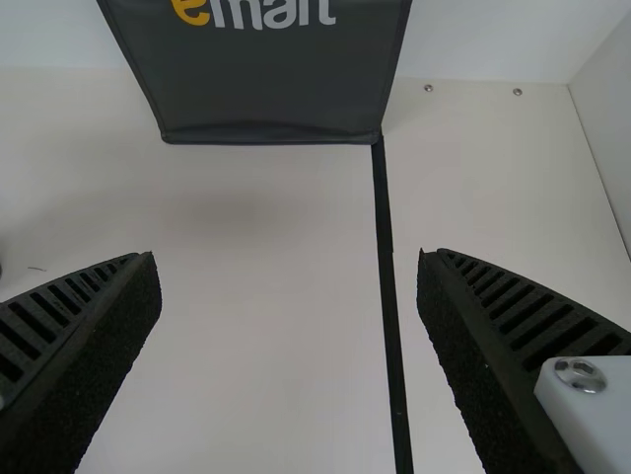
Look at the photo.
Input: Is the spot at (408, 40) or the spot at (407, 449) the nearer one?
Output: Looks like the spot at (407, 449).
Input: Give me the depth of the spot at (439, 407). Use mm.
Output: 401 mm.
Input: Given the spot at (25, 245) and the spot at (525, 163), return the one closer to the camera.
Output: It's the spot at (25, 245).
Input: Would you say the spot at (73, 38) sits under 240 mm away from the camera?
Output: Nope.
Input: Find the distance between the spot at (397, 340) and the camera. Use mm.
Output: It's roughly 429 mm from the lens.
